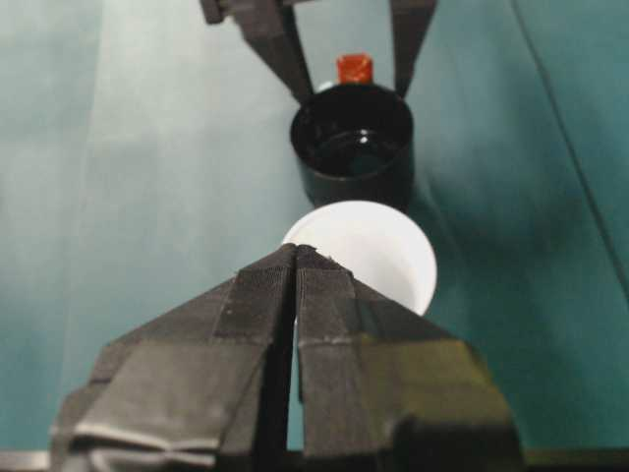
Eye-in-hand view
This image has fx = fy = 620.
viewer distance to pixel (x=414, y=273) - 30.9cm
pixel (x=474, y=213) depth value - 38.8cm
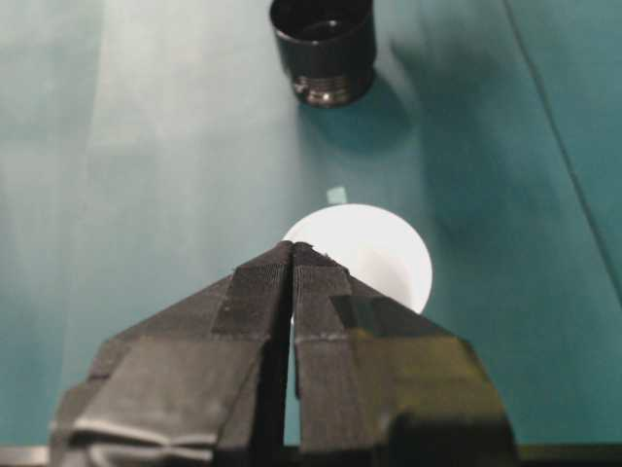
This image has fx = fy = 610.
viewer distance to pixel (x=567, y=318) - 34.6cm
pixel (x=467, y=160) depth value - 41.1cm
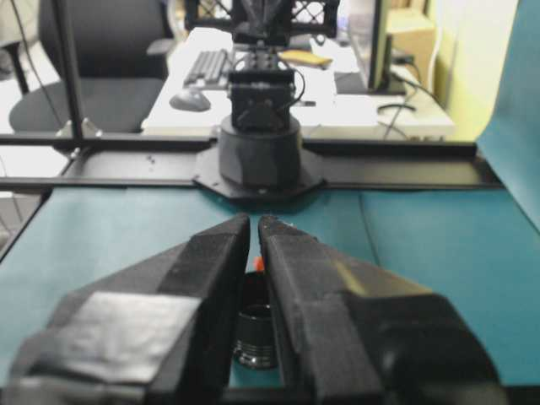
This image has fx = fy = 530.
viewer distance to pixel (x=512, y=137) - 82.9cm
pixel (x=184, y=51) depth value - 172.5cm
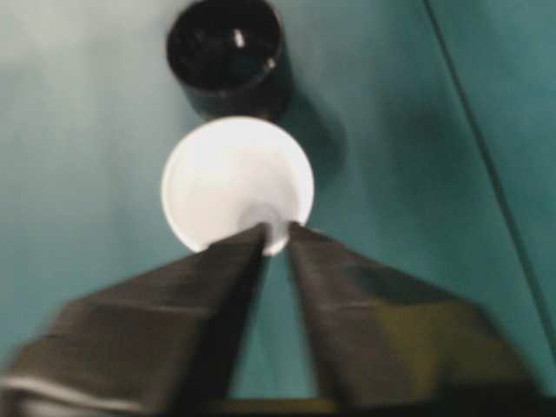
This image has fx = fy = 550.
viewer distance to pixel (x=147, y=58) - 40.0cm
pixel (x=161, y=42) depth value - 40.2cm
